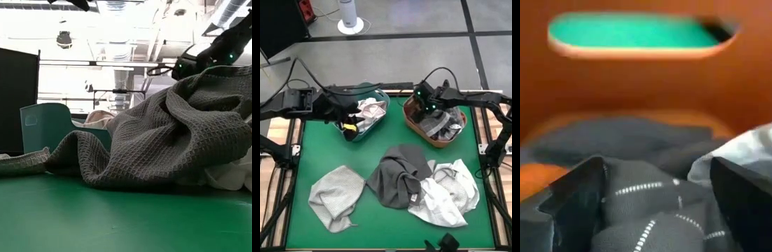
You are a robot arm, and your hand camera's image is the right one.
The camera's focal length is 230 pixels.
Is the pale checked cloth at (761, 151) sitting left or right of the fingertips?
right
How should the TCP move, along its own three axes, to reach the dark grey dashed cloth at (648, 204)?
0.006 m left, 0.002 m down and 0.025 m back
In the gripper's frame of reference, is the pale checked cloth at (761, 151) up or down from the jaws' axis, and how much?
0.009 m up
